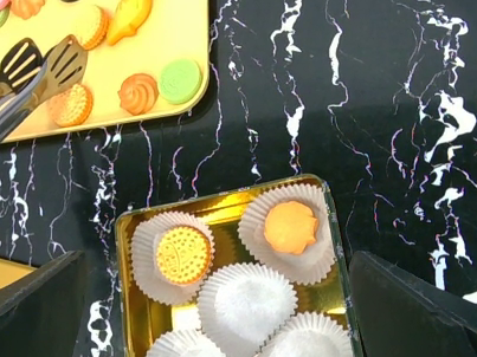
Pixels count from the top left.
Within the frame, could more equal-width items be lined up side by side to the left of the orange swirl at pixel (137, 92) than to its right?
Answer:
No.
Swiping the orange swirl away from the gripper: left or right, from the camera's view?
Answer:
Left.
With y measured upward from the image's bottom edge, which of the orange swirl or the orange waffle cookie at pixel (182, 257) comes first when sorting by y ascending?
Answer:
The orange waffle cookie.
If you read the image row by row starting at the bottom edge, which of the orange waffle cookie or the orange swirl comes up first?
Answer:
The orange waffle cookie.
